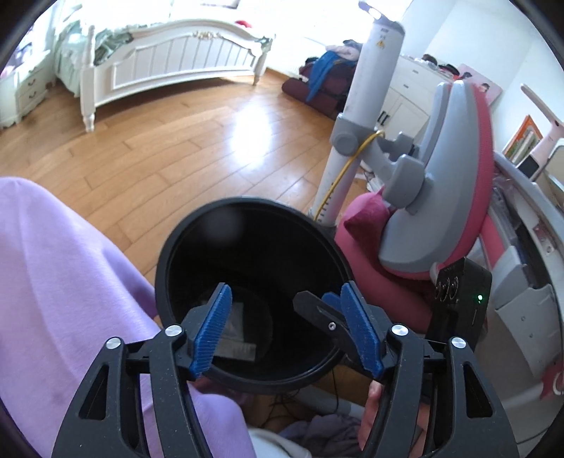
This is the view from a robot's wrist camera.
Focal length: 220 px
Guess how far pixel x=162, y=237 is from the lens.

69.2 centimetres.

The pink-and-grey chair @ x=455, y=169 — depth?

23.9 centimetres.

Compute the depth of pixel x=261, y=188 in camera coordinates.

103.8 centimetres.

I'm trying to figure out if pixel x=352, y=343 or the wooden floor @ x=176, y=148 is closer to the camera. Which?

Pixel x=352, y=343.

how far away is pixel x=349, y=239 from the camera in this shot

45.4 centimetres.

